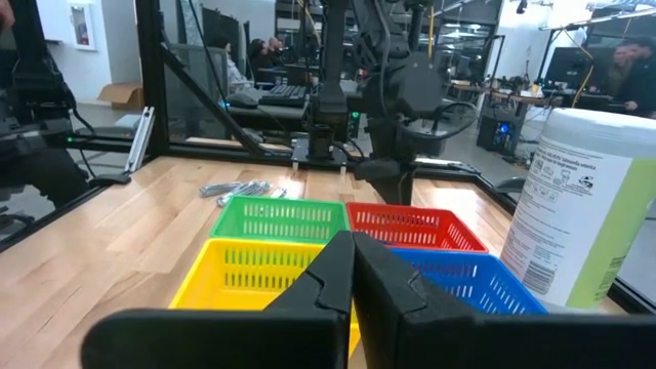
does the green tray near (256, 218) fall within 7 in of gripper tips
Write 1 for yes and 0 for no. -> 0
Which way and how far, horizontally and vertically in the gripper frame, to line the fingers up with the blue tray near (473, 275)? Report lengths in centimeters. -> 15.0 cm right / 16.0 cm down
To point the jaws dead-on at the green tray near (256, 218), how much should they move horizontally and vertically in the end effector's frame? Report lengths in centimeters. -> 10.4 cm left / 14.2 cm down
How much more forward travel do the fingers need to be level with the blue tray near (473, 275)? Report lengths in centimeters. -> About 20.7 cm
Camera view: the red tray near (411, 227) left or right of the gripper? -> Right
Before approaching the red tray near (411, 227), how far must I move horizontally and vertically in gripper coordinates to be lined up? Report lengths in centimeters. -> 10.9 cm right / 16.0 cm down
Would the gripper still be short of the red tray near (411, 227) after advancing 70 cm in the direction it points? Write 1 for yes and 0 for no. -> 0
